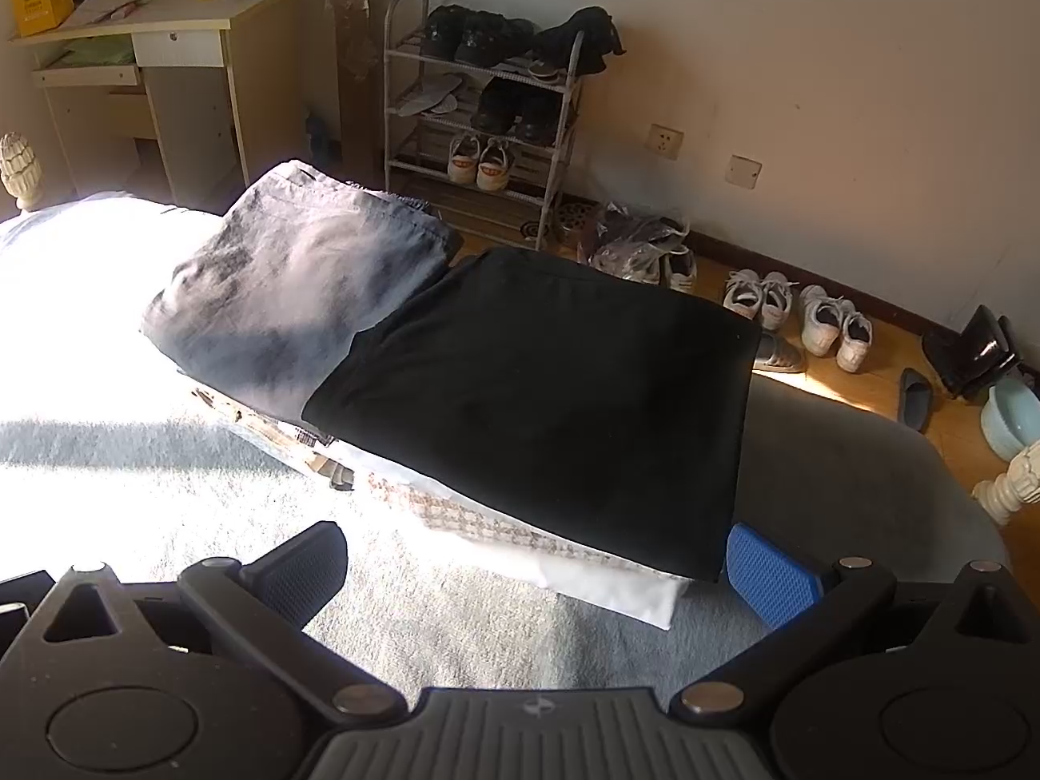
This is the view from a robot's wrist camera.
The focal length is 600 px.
What would you say the width of the dark garment at pixel 573,396 is? Answer in inches.
11.1
Tell me the distance from the viewpoint to the dark garment at pixel 573,396. Answer in inches.
16.2
